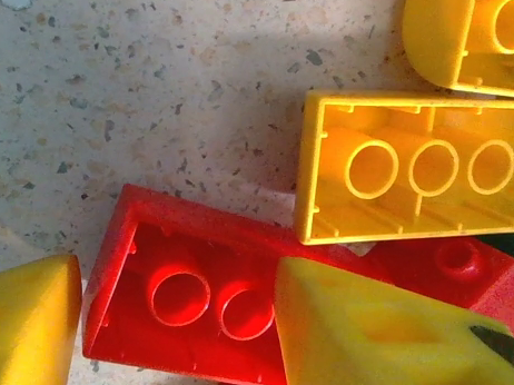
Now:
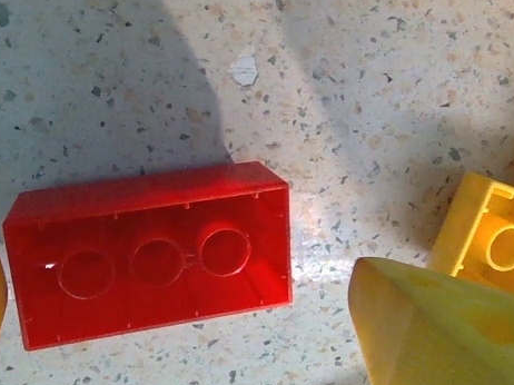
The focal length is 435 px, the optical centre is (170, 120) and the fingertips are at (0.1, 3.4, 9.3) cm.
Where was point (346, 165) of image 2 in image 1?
[177, 90]
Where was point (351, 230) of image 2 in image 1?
[202, 169]
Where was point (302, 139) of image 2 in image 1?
[111, 66]
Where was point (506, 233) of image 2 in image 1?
[366, 152]
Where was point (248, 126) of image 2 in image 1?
[36, 60]
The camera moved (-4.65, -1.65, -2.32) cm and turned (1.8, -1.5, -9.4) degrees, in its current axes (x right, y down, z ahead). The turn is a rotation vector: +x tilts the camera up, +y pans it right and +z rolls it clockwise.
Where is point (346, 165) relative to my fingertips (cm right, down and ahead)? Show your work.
Same point in image 1: (177, 90)
Lens distortion: small
Without the rotation = (177, 90) rotated by (-1.8, 1.5, 9.4) degrees = (192, 106)
Disparity in x = 192 - 346 = -154 px
Pixels from centre = 192 - 170 = 22 px
Depth = (focal length · move right - pixels from centre · move ahead) / disparity = (435 · (-4.65) - 22 · (-2.32)) / (-154) = (-2022.75 - (-51.04)) / (-154) = -1971.71 / (-154) = 12.8 cm
Right of the camera = (x - centre x) · depth / focal length = (346 - 170) · 12.8 / 435 = 5.2 cm
Down from the camera = (y - centre y) · depth / focal length = (165 - 120) · 12.8 / 435 = 1.3 cm
From the fingertips = (right, down, depth) - fingertips = (5.2, 1.3, 12.8) - (0.1, 3.4, 9.3) = (5.1, -2.1, 3.5) cm
Between the fingers? no
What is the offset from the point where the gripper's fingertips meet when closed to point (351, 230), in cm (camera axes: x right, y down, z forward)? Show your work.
Same point in image 1: (202, 169)
Lens distortion: small
Without the rotation = (202, 169) rotated by (-1.8, 1.5, 9.4) degrees = (204, 188)
Disparity in x = 204 - 351 = -147 px
Pixels from centre = 204 - 170 = 34 px
Depth = (focal length · move right - pixels from centre · move ahead) / disparity = (435 · (-4.65) - 34 · (-2.32)) / (-147) = (-2022.75 - (-78.88)) / (-147) = -1943.87 / (-147) = 13.2 cm
Right of the camera = (x - centre x) · depth / focal length = (351 - 170) · 13.2 / 435 = 5.5 cm
Down from the camera = (y - centre y) · depth / focal length = (230 - 120) · 13.2 / 435 = 3.3 cm
From the fingertips = (right, down, depth) - fingertips = (5.5, 3.3, 13.2) - (0.1, 3.4, 9.3) = (5.4, -0.1, 3.9) cm
Between the fingers? no
